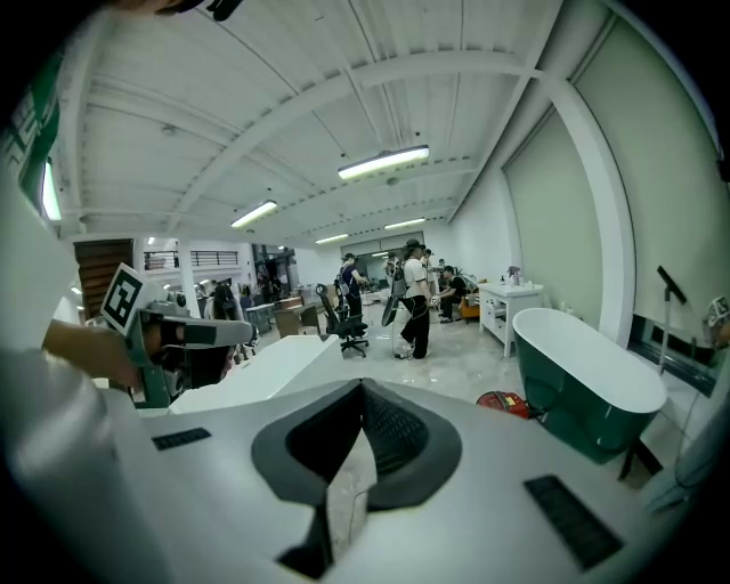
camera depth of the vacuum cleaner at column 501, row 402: 65.8 cm
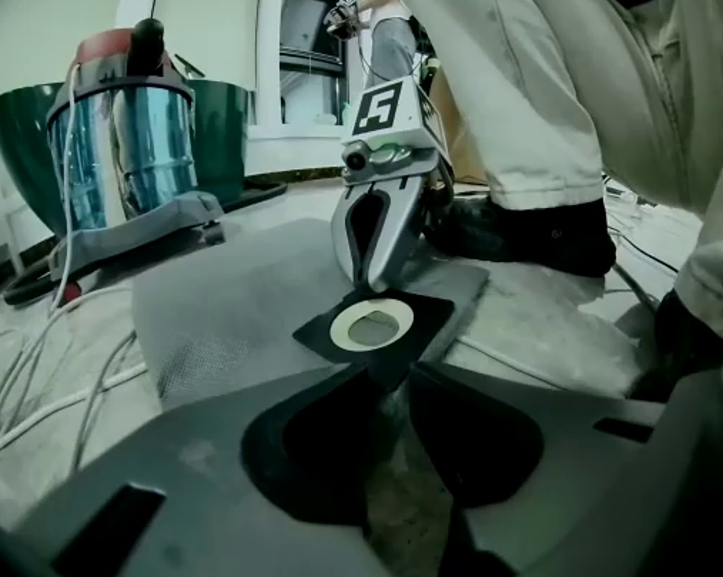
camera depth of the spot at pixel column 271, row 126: 120.4 cm
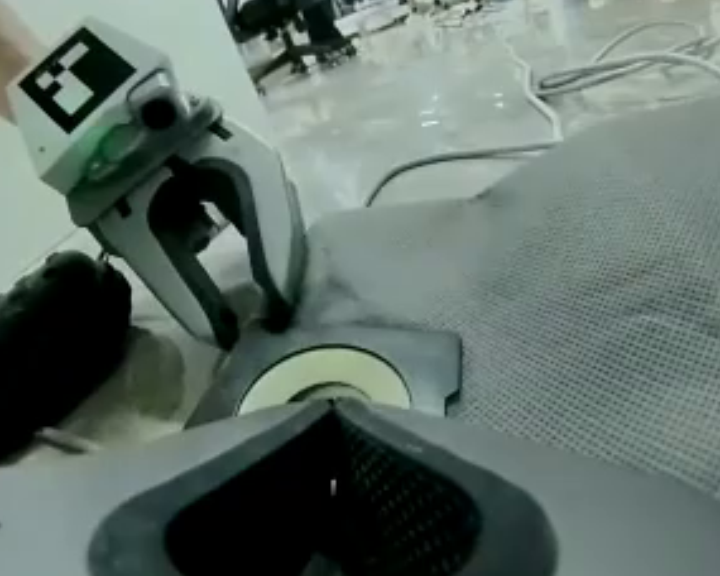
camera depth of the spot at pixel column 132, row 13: 69.5 cm
